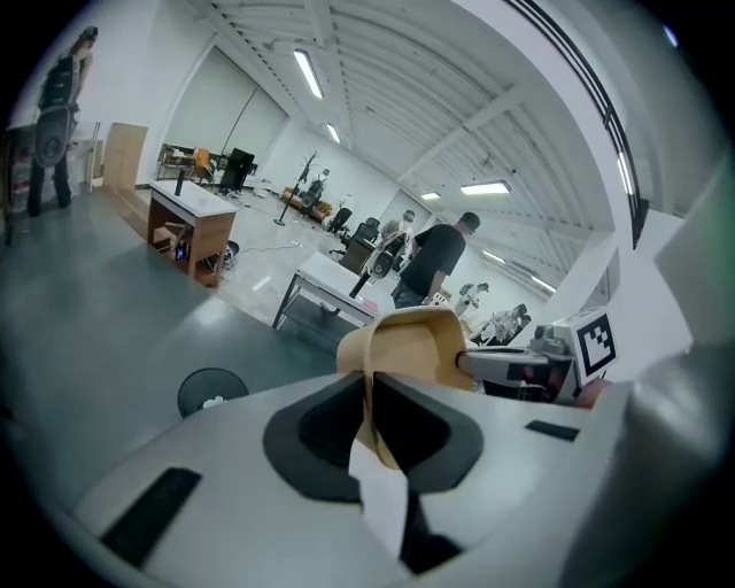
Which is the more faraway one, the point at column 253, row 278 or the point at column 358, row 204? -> the point at column 358, row 204
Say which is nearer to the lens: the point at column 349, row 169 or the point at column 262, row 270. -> the point at column 262, row 270
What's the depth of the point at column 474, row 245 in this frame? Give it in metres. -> 4.82 metres
